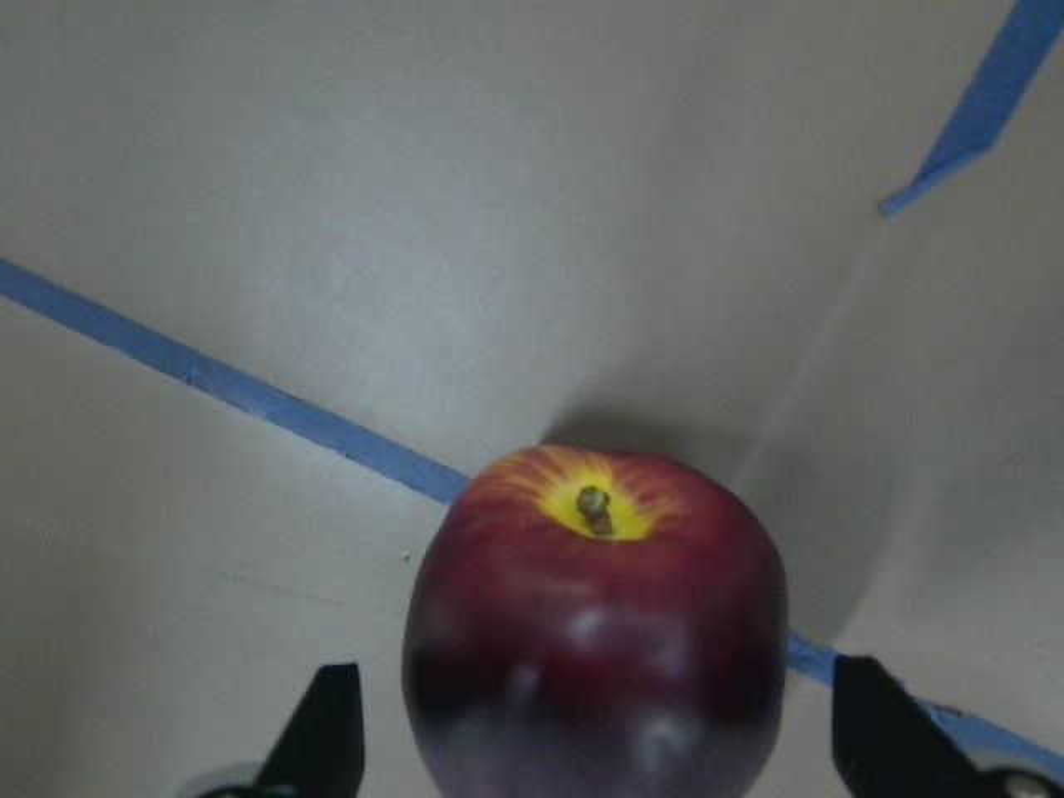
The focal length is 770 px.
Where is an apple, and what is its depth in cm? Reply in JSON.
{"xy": [596, 639], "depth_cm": 12.7}
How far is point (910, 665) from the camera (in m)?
0.184
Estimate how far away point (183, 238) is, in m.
0.187
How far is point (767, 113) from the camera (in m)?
0.154
